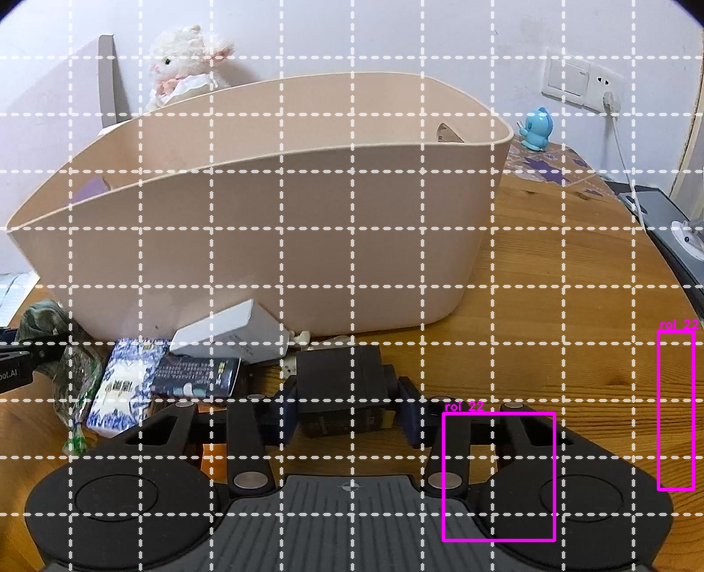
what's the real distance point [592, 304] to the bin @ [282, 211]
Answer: ~23.0 cm.
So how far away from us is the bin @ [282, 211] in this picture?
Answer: ~11.5 cm.
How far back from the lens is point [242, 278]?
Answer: ~14.0 cm.
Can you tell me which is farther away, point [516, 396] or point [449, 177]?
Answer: Point [516, 396].
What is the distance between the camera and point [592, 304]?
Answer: ~20.3 cm.
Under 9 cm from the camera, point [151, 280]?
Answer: No.
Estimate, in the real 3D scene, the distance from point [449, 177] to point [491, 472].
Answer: ~13.2 cm.
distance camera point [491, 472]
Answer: ~13.3 cm.
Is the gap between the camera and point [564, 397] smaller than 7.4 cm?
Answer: No.
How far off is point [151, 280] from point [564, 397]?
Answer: ~23.1 cm.
